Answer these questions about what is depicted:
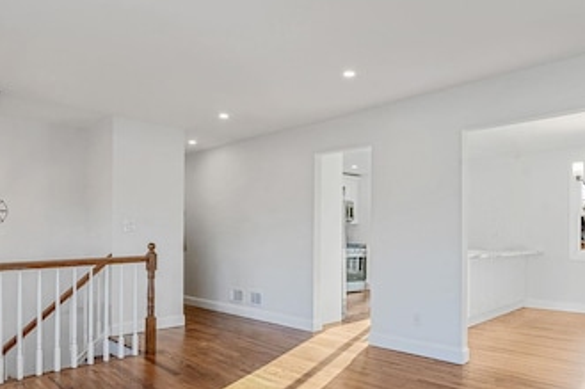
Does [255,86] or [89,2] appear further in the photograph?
[255,86]

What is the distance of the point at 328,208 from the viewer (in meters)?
5.77

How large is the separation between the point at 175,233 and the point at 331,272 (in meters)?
2.10

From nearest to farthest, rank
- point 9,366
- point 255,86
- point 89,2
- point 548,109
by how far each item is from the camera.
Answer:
1. point 89,2
2. point 548,109
3. point 255,86
4. point 9,366

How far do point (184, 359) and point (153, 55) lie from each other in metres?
2.71

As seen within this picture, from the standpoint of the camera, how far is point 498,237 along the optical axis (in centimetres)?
752

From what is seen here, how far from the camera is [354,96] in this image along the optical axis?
15.0ft

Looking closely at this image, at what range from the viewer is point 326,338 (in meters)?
5.03

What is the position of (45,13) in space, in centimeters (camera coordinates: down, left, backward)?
(-112, 155, -303)

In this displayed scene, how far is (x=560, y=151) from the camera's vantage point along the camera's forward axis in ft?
23.5

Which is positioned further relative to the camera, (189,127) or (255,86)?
(189,127)

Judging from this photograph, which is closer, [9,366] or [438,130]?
[438,130]

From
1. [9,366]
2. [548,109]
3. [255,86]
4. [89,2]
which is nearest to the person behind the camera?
[89,2]

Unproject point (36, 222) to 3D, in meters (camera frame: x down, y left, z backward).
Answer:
(0.39, 3.25, -5.90)

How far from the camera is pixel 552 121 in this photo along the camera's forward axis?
5350mm

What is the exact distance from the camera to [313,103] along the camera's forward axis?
4.84m

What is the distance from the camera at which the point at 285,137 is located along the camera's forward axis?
19.6 feet

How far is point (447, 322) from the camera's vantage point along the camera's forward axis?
4130mm

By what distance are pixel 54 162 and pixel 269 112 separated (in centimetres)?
301

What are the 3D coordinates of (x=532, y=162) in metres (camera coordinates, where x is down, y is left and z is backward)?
(-0.51, -4.04, -7.48)

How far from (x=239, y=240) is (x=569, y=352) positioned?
168 inches

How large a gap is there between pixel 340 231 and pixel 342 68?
107 inches

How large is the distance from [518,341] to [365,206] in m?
5.52
